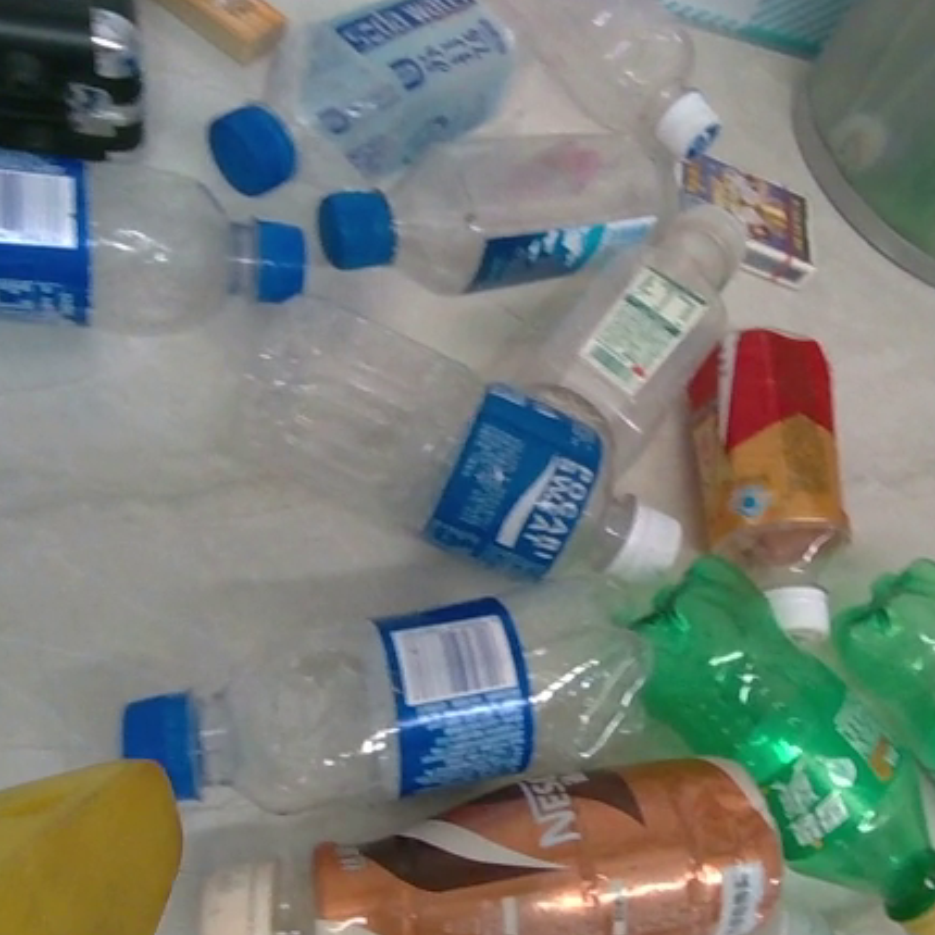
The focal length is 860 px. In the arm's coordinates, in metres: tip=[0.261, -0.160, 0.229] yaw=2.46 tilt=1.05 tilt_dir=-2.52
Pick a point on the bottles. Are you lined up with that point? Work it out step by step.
Bottles: at (455, 701)
Spot straight below the gripper: (332, 917)
Error right in the picture ≈ 0.024 m
Error up in the picture ≈ 0.056 m
Picture right, in the arm's axes = (cos(yaw), sin(yaw)) = (cos(2.46), sin(2.46)) = (-0.777, 0.630)
Picture up, in the arm's axes = (-sin(yaw), cos(yaw)) = (-0.630, -0.777)
Move = error right × picture right + error up × picture up = 0.024 × (-0.777, 0.630) + 0.056 × (-0.630, -0.777) = (-0.054, -0.028) m
Target = tip + move = (0.261, -0.160) + (-0.054, -0.028) = (0.207, -0.188) m
Distance to move = √((-0.054)² + (-0.028)²) = 0.061 m
Lined up (within 0.02 m)? 0.061 ≥ 0.02, so no
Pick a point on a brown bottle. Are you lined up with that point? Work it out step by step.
Brown bottle: at (540, 896)
Spot straight below the gripper: (332, 917)
Error right in the picture ≈ 0.052 m
Error up in the picture ≈ 0.005 m
Picture right, in the arm's axes = (cos(yaw), sin(yaw)) = (cos(2.46), sin(2.46)) = (-0.777, 0.630)
Picture up, in the arm's axes = (-sin(yaw), cos(yaw)) = (-0.630, -0.777)
Move = error right × picture right + error up × picture up = 0.052 × (-0.777, 0.630) + 0.005 × (-0.630, -0.777) = (-0.044, 0.029) m
Target = tip + move = (0.261, -0.160) + (-0.044, 0.029) = (0.217, -0.131) m
Distance to move = √((-0.044)² + 0.029²) = 0.053 m
Lined up (within 0.02 m)? 0.053 ≥ 0.02, so no
